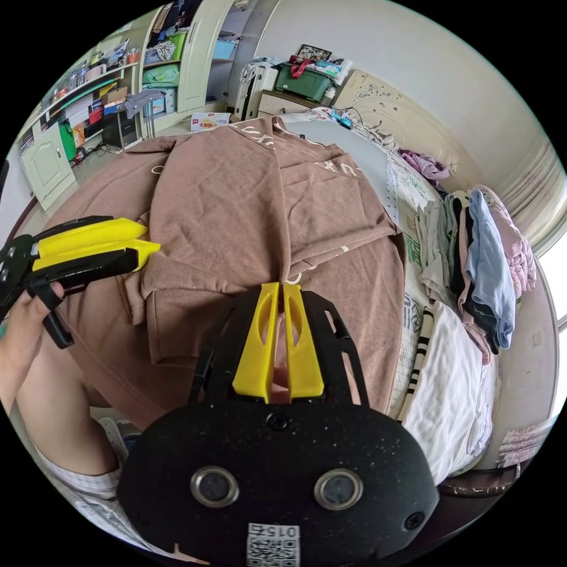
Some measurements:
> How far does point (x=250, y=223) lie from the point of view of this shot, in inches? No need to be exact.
9 inches
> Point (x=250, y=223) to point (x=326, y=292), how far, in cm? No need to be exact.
14 centimeters
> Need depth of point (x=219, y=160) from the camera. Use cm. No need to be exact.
28 centimeters
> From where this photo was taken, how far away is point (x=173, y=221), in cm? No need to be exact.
17 centimeters
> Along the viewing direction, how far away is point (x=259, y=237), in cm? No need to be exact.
22 centimeters
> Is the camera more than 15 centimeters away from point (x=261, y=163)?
yep
